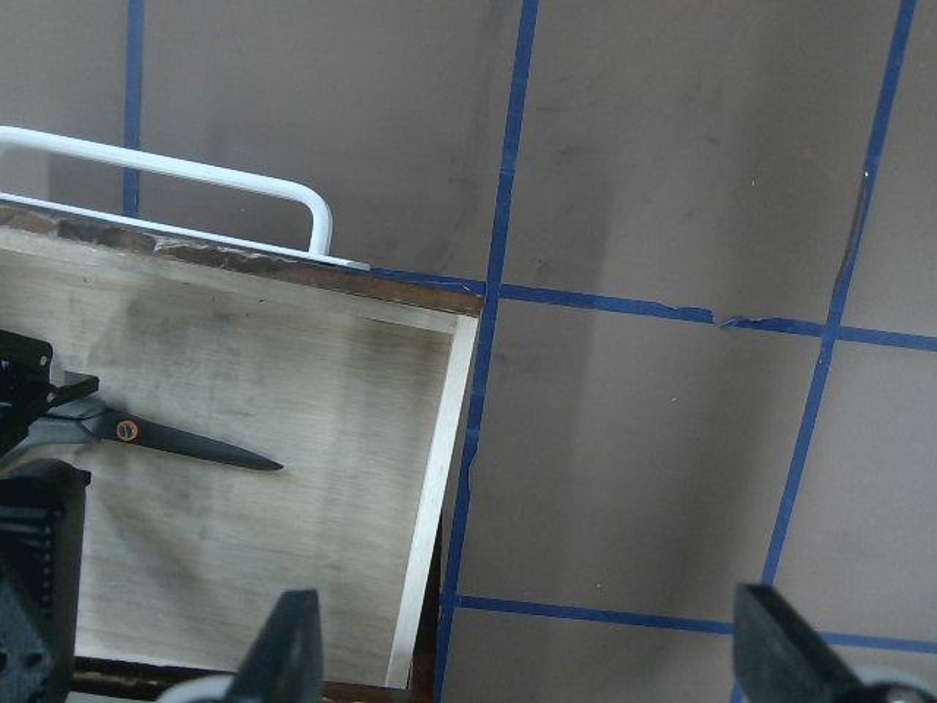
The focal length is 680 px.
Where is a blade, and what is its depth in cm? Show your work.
Position in the image: (114, 425)
Edge pixels: (85, 419), (260, 455)
Size in pixels = sqrt((260 - 85)**2 + (455 - 419)**2) = 179 px
Real size ~ 8.8 cm
Distance from the camera = focal length * real size / size in pixels = 680 * 8.8 / 179 = 33.4 cm
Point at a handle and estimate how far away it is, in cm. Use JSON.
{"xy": [21, 138], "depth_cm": 30.5}
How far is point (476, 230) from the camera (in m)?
0.454
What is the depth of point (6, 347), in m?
0.305
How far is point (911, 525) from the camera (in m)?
0.507
